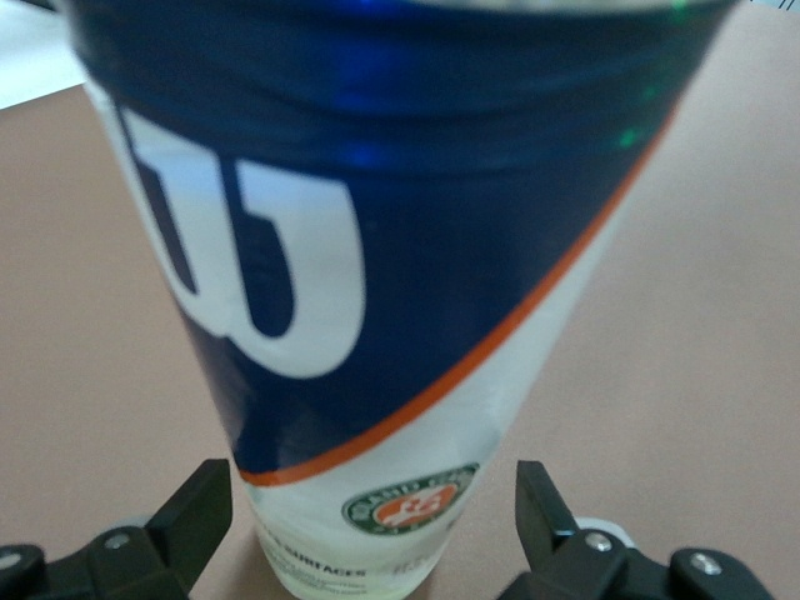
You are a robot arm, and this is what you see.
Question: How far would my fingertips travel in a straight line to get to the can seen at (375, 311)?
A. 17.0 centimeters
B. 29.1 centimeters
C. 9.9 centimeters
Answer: C

